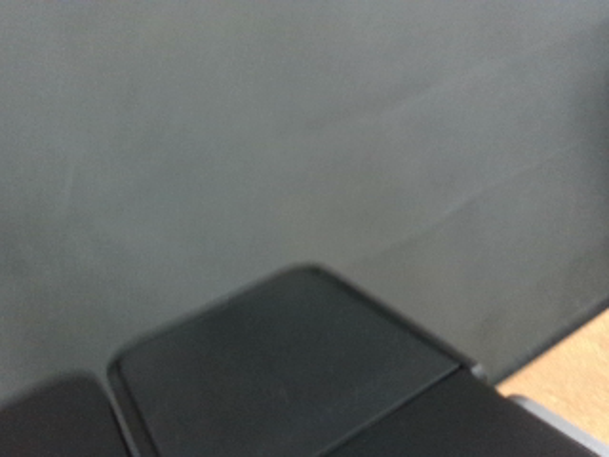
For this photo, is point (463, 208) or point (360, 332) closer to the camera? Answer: point (360, 332)
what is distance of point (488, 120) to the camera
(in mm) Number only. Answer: 585
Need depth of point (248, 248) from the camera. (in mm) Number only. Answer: 471
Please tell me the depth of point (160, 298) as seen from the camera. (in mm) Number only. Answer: 429
